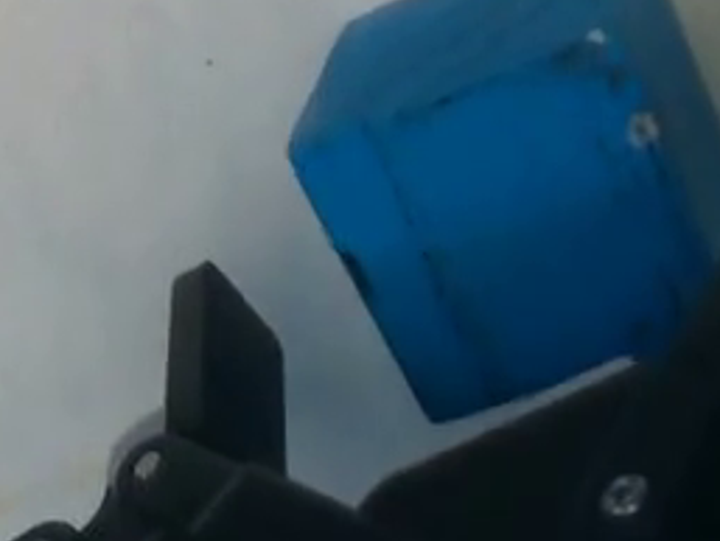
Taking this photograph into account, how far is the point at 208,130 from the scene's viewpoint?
293 millimetres

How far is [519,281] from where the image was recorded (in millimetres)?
239

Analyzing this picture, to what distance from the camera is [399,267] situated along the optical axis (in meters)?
0.242

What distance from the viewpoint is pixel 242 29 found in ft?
0.929

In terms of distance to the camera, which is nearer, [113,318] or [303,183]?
[303,183]

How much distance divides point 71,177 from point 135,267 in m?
0.020

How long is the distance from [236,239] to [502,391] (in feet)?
0.242

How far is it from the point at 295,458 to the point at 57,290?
0.182 feet

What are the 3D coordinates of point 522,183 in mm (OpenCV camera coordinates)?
(22, -12, 231)

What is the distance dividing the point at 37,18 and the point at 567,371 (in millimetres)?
111

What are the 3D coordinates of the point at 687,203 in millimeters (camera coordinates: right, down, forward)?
(44, -9, 231)

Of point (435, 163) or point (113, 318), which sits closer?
point (435, 163)

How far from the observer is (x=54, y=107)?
29.7cm

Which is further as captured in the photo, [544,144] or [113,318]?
[113,318]

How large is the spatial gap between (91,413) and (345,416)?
5.1 centimetres

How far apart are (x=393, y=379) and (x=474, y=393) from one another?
64mm

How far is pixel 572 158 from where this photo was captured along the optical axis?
22.7 cm

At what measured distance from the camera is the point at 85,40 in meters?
0.289

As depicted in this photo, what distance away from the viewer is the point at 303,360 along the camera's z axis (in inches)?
12.36

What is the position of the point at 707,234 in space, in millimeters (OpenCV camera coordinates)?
(47, -5, 236)

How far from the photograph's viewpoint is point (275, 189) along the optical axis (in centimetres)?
29.7
